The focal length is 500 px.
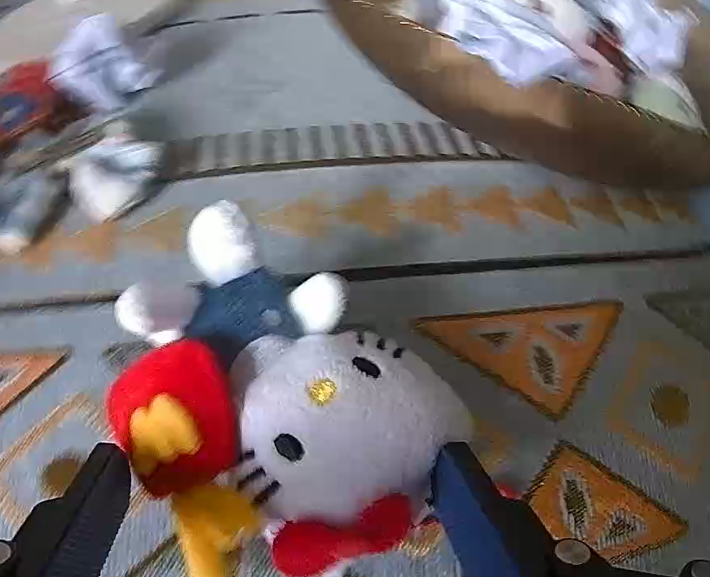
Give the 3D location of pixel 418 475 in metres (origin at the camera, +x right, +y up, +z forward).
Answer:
(0.015, -0.041, 0.105)

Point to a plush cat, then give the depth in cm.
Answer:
(337, 427), 10.3 cm

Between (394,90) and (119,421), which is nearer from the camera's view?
(119,421)

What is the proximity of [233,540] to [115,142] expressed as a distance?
16.5 centimetres

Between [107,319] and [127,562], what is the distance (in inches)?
3.19

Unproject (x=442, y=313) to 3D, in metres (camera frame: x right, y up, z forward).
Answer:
(0.029, -0.008, 0.165)

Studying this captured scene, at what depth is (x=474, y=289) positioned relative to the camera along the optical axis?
0.172 m

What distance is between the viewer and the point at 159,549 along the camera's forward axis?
0.113 meters

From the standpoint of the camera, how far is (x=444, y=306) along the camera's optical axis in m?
0.166

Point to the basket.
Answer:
(557, 109)

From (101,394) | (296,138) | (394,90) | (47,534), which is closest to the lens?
(47,534)

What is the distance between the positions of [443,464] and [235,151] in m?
0.158

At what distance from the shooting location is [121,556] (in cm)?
11.0

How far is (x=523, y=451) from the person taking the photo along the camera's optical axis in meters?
0.138

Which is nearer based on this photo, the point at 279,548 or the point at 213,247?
the point at 279,548

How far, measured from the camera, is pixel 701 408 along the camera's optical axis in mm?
150

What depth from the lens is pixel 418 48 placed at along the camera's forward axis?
0.482 ft

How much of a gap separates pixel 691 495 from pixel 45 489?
0.205m

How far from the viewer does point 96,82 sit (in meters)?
0.210
